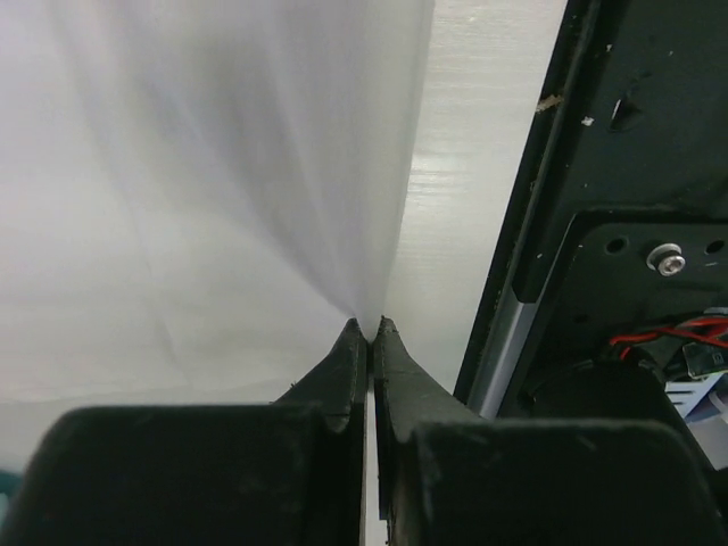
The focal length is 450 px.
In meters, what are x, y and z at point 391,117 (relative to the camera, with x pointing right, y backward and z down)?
(0.007, -0.144, -0.051)

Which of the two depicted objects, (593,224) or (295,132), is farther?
(593,224)

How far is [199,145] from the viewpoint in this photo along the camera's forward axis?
0.147 meters

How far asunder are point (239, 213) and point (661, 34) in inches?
5.77

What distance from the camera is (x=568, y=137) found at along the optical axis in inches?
6.03

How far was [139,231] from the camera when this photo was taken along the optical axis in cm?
16.7

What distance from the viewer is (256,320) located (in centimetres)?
19.9

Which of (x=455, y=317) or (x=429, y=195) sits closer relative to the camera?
(x=429, y=195)

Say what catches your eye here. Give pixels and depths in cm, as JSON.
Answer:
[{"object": "cloth", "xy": [205, 171], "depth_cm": 15.2}]

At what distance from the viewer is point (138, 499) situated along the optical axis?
30mm

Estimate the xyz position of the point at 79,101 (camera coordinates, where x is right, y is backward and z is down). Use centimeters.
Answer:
(-9.0, -13.6, -5.3)

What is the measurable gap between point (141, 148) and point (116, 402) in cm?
15.3

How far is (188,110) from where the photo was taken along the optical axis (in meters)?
0.139

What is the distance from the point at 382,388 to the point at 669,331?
18.0 centimetres

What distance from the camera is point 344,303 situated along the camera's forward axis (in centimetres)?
19.5

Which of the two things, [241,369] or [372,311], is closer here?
[372,311]

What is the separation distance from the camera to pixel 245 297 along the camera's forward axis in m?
0.190
